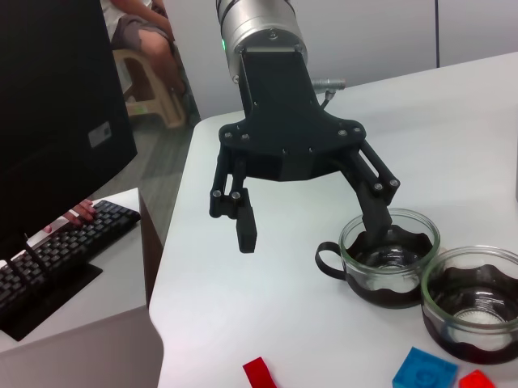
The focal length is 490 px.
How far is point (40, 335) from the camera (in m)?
0.74
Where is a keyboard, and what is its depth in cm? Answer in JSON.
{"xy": [70, 246], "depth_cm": 87.4}
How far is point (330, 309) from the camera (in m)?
0.40
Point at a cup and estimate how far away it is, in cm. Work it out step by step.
Position in the image: (470, 282)
Edge pixels: (469, 246), (469, 360)
Size in the image = 360 - 246 = 114 px
Physical size ≈ 7.9 cm
Depth = focal length · physical size / size in the image = 490 · 7.9 / 114 = 34.0 cm
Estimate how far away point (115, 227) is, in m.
0.90
